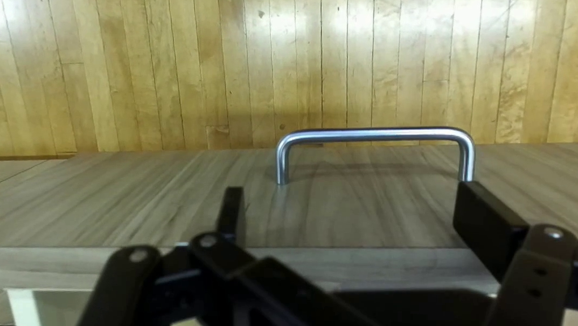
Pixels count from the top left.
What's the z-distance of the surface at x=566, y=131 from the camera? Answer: Approximately 91.4 centimetres.
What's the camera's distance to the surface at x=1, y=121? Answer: Approximately 101.0 centimetres.
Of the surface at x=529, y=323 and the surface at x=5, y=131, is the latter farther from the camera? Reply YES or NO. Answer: YES.
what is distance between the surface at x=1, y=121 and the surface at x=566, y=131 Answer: Approximately 138.4 centimetres.
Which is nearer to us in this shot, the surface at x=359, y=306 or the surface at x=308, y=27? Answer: The surface at x=359, y=306.
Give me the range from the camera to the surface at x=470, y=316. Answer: Approximately 9.0 centimetres.
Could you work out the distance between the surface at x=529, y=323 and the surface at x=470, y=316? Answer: Approximately 1.4 centimetres.
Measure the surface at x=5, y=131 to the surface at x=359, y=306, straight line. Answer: Approximately 120.6 centimetres.
